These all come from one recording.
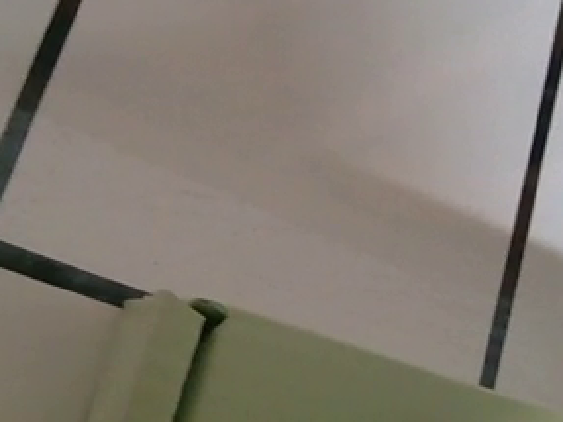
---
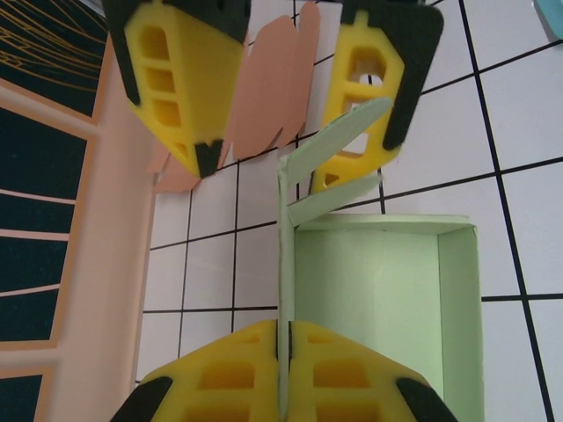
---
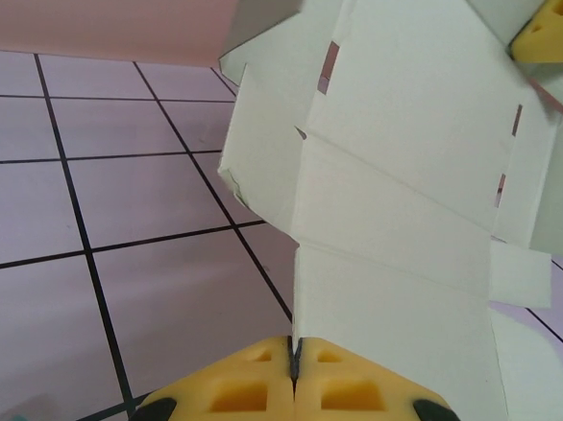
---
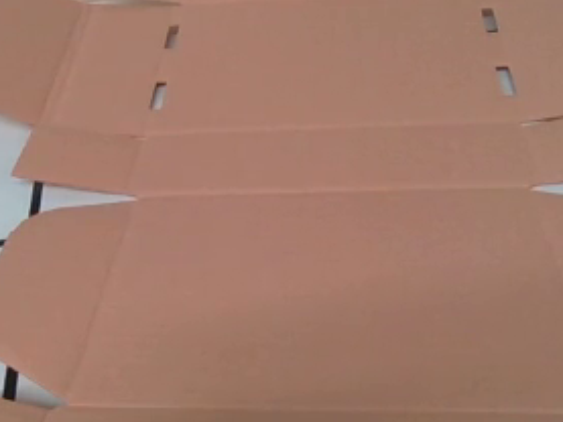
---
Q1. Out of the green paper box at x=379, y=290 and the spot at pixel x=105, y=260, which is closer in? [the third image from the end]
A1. green paper box at x=379, y=290

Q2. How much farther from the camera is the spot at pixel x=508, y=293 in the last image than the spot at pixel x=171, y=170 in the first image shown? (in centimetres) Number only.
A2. 11.0

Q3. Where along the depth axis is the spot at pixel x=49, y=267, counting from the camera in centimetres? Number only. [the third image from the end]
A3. 48.9

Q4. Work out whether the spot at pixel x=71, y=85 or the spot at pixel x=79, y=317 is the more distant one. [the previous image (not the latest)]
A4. spot at pixel x=71, y=85

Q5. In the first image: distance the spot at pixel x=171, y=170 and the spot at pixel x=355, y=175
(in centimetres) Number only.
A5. 3.6

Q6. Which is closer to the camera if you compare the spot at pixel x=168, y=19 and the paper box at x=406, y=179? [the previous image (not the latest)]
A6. paper box at x=406, y=179

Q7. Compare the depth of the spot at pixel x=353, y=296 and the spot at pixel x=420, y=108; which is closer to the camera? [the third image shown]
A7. spot at pixel x=353, y=296

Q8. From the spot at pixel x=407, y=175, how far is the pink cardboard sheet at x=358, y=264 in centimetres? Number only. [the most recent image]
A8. 5.0

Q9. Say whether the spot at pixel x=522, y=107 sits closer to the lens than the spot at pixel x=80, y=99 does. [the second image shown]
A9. Yes.

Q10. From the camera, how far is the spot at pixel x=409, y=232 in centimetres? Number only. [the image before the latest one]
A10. 17.5

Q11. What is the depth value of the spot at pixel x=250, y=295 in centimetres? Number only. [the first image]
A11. 13.9

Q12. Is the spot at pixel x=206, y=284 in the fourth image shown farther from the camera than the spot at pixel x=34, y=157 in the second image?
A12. No.

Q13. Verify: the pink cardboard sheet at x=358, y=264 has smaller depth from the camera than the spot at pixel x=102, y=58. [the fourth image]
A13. Yes.

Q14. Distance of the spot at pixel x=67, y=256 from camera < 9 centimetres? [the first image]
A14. No.

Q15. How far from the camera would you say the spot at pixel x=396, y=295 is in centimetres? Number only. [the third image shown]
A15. 16.1

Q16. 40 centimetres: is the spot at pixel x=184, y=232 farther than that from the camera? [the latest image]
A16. No.

